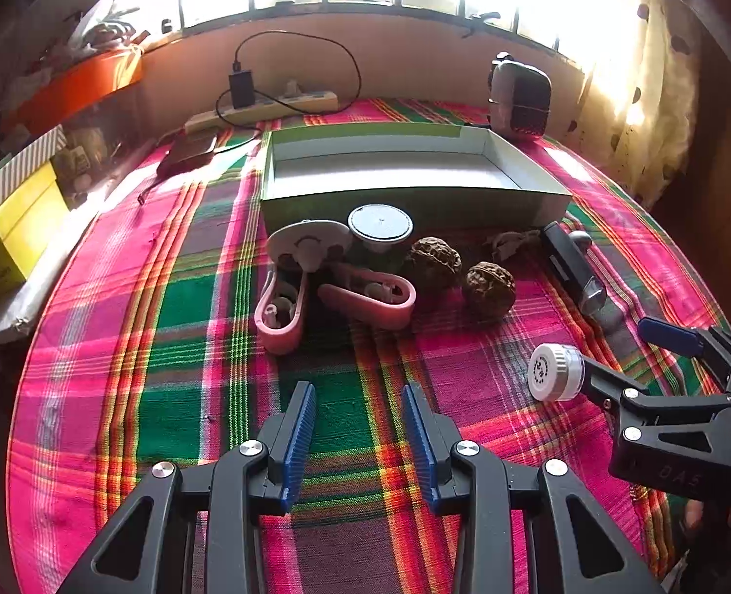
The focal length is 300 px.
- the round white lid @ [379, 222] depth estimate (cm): 15.6
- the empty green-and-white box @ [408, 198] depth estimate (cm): 18.0
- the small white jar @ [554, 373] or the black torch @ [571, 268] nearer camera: small white jar
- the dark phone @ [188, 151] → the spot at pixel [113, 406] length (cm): 31.5
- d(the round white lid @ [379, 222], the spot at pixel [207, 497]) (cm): 14.2
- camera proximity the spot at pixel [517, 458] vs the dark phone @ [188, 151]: spot at pixel [517, 458]
